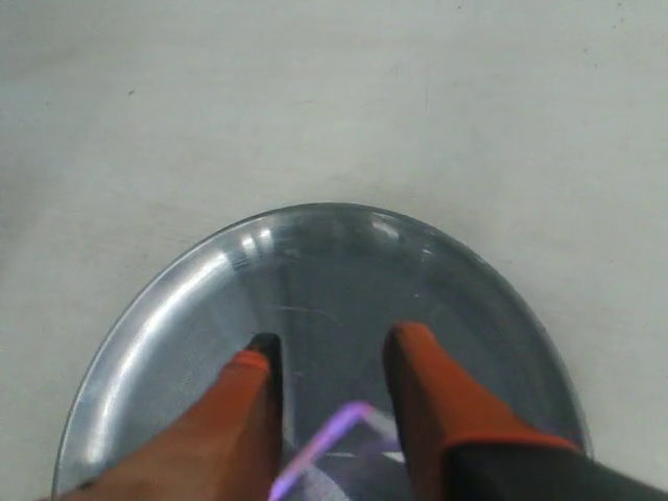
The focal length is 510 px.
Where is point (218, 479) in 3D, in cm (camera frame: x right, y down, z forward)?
(-1.4, 3.3, 6.6)

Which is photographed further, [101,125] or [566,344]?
[101,125]

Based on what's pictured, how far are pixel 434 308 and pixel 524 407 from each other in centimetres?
6.2

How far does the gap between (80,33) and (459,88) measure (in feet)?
1.130

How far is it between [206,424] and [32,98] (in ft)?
1.503

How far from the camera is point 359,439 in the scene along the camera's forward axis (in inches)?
10.10

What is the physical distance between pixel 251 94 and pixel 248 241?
134 millimetres

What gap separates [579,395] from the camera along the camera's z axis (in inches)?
9.61

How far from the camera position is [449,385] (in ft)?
0.298

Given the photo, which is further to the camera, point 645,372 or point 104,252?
point 104,252

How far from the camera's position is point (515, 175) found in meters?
0.299

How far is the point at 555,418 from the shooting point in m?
0.233

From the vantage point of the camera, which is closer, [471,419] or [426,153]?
[471,419]

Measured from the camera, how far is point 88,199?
37.6cm

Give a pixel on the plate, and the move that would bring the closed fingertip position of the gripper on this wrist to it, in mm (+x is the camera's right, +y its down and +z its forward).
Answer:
[156, 303], offset (-103, 12, 178)

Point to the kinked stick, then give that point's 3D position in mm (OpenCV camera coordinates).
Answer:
(335, 432), at (1, 105, 260)

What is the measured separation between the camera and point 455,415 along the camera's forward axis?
0.082 m

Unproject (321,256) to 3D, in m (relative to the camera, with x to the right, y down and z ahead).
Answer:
(-0.006, 0.019, 0.295)

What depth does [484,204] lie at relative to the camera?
0.296m
